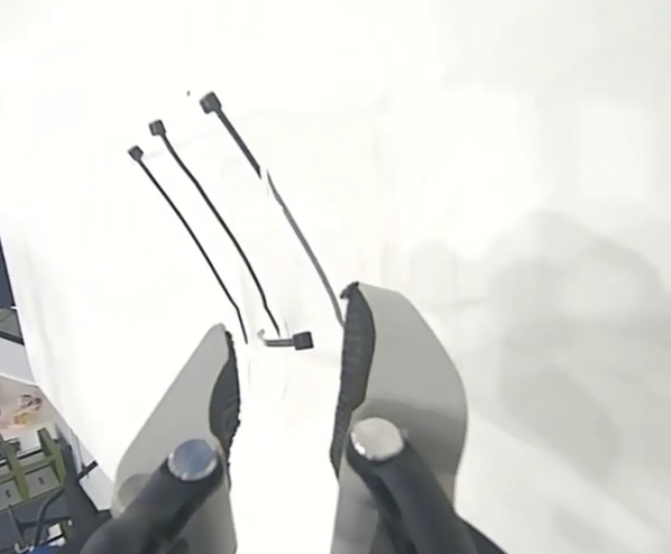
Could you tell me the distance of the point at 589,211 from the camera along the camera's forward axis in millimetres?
121

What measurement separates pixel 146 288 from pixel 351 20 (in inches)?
8.49

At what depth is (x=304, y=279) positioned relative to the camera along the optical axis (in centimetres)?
19.8

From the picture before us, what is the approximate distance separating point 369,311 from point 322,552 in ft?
0.511

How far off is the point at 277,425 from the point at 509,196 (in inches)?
5.83

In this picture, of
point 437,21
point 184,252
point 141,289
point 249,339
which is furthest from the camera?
point 141,289

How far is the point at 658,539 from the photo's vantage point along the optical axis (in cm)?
11.8

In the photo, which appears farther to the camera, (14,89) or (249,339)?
(14,89)

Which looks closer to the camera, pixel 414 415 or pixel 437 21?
pixel 414 415

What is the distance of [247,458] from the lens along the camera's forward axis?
0.842 feet

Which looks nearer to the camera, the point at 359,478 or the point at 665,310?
the point at 359,478

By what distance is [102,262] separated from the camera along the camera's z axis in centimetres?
37.0

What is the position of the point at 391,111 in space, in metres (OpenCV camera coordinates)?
(0.016, -0.046, 0.157)

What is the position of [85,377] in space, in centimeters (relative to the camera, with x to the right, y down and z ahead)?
(-24.7, 10.2, 47.7)

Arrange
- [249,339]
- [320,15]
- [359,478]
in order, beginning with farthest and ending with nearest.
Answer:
1. [249,339]
2. [320,15]
3. [359,478]

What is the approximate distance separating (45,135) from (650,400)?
1.465ft

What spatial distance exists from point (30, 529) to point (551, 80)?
9.685ft

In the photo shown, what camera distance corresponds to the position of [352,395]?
0.341ft

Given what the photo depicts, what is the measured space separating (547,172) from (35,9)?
1.249 feet

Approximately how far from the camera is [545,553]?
13.9 cm

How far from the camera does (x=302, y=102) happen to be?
0.183 m

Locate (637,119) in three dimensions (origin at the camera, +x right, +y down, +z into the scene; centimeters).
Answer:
(6.1, -3.0, 11.3)

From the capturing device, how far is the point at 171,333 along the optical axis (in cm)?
30.3
